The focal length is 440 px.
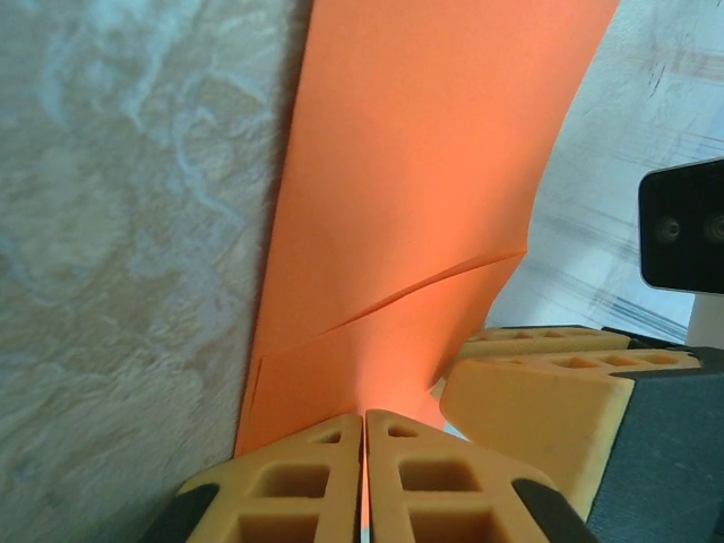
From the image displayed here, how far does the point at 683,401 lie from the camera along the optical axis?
0.094 meters

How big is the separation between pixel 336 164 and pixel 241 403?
38 millimetres

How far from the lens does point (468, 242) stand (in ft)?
0.334

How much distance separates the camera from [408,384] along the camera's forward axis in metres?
0.109

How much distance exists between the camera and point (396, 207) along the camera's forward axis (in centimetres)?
7.4

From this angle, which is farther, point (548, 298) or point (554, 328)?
point (548, 298)

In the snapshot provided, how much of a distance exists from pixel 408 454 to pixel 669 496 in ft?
0.220

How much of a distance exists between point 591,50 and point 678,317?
0.564 metres

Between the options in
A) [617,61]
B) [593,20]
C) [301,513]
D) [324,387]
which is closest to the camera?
[301,513]

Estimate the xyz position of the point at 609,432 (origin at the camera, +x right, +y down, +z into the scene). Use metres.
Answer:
(0.053, 0.034, 0.091)

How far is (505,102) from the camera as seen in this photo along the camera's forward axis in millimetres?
87

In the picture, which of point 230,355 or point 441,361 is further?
point 441,361

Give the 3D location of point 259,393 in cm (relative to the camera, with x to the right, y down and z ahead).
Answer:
(-1.5, 1.9, 6.8)

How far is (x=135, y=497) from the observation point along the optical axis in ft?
0.192

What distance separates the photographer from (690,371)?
0.324ft

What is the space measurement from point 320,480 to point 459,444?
24 mm

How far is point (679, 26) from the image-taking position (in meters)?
0.172

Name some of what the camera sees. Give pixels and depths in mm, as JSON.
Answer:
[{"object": "paper", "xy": [419, 204], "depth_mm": 79}]
